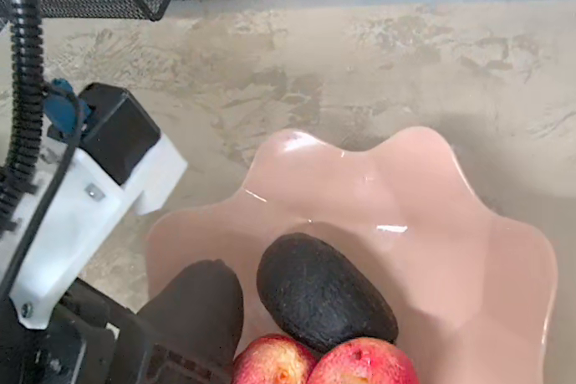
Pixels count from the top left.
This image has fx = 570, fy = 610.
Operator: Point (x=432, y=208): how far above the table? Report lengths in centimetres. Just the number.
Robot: 4.0
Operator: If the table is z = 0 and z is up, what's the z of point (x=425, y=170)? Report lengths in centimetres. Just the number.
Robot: 5.4
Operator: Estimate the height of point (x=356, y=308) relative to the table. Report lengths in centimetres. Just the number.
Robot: 5.0
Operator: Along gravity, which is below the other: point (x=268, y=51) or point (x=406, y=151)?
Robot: point (x=268, y=51)
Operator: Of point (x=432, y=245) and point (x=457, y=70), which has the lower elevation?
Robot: point (x=457, y=70)
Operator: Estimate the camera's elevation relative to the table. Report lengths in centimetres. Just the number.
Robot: 32.7
